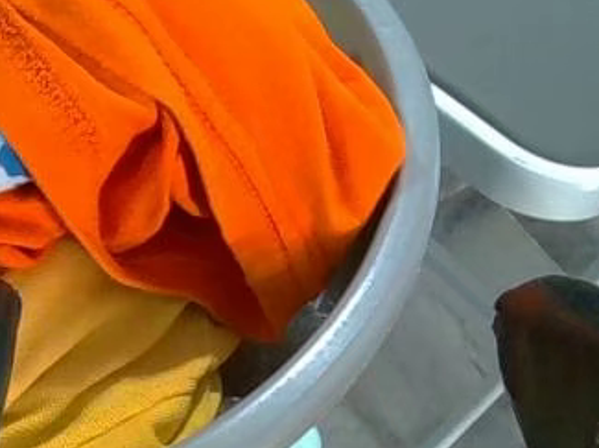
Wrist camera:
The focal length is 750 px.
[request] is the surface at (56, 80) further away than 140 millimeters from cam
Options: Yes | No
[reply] Yes
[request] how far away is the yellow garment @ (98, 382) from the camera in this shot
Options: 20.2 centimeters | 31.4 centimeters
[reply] 20.2 centimeters
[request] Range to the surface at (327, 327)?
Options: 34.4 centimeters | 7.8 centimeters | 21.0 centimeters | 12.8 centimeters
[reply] 21.0 centimeters
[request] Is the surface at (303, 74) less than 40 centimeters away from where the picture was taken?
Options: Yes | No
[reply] Yes
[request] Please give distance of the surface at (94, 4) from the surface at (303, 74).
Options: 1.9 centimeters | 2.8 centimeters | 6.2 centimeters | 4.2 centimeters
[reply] 6.2 centimeters
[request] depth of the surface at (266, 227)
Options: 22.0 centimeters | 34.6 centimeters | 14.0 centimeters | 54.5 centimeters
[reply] 22.0 centimeters
